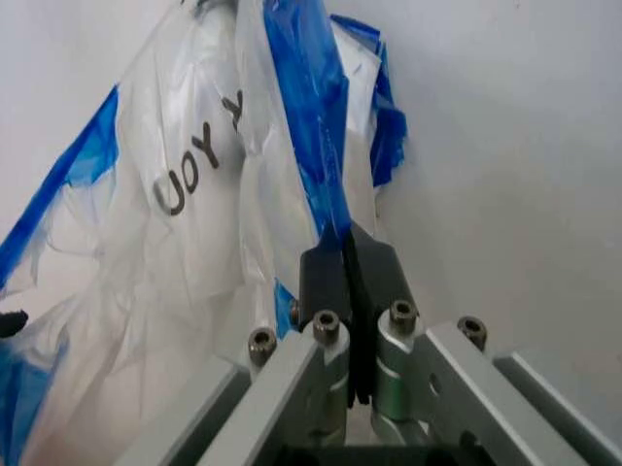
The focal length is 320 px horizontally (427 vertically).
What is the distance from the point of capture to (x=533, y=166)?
0.334 m

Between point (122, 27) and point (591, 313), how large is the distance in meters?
0.631

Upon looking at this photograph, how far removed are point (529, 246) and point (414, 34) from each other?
0.221m

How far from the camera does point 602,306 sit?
1.171 ft

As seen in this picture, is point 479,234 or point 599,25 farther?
point 479,234

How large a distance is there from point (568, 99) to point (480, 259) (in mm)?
149

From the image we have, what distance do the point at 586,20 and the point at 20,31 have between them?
2.267 feet

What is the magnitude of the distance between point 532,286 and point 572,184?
0.315ft

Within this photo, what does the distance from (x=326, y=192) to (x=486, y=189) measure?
0.949 feet

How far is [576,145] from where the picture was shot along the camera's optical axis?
1.045 ft

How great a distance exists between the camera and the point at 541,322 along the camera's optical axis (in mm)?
380

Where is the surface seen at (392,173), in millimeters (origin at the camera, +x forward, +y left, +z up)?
(373, -98, 53)

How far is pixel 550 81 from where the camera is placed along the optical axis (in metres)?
0.308

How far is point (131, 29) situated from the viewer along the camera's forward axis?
40.3 centimetres

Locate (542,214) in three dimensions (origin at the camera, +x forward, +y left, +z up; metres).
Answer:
(0.345, -0.258, 0.016)

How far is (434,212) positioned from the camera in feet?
1.227

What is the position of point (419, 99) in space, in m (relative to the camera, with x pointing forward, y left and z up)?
(0.343, -0.120, 0.110)

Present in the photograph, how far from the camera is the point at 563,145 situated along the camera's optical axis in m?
0.321

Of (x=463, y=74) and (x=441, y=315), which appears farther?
(x=441, y=315)

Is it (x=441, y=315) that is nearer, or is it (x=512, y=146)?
(x=512, y=146)

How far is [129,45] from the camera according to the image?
1.350 ft
